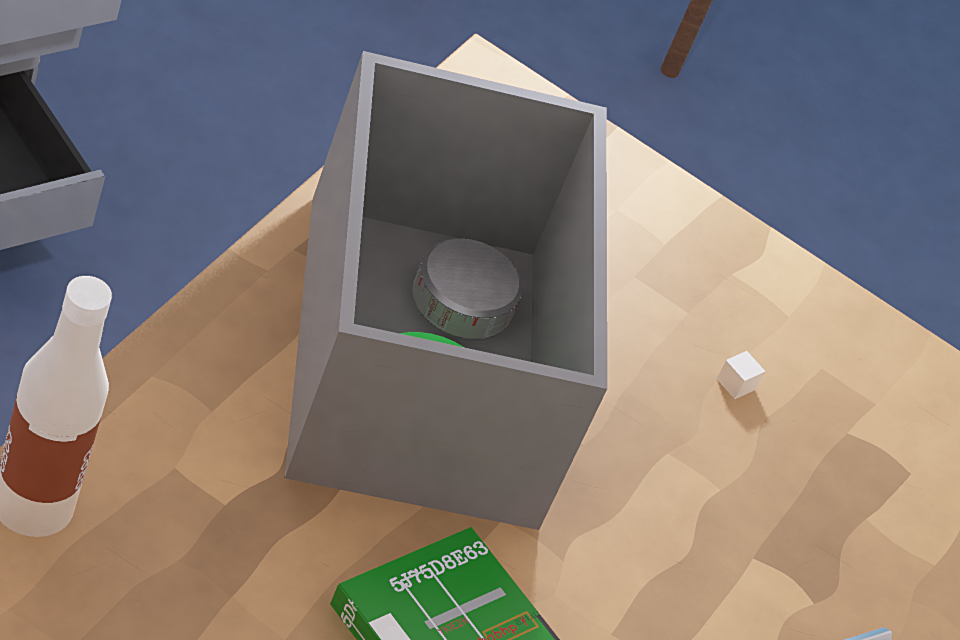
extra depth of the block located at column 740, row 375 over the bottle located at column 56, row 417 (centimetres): 37
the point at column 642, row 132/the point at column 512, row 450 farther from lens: point at column 642, row 132
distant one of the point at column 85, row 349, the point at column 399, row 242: point at column 399, row 242
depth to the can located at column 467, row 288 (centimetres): 224
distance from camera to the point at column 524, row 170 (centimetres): 227
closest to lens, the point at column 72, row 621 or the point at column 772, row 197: point at column 72, row 621
